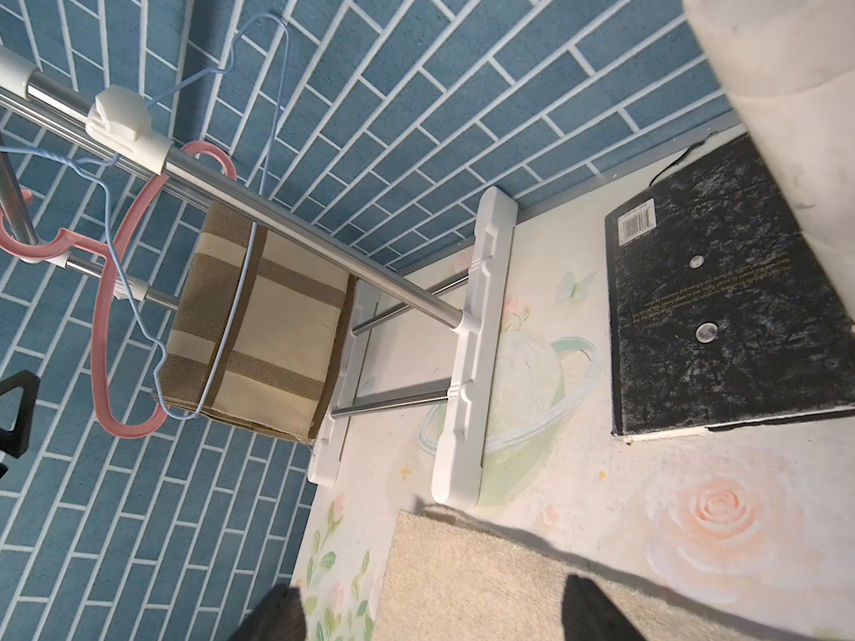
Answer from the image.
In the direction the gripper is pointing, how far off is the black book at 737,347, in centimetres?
19.9 cm
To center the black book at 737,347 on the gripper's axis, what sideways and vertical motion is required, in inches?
right 8.5 in, down 1.3 in
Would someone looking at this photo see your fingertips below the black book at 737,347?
yes
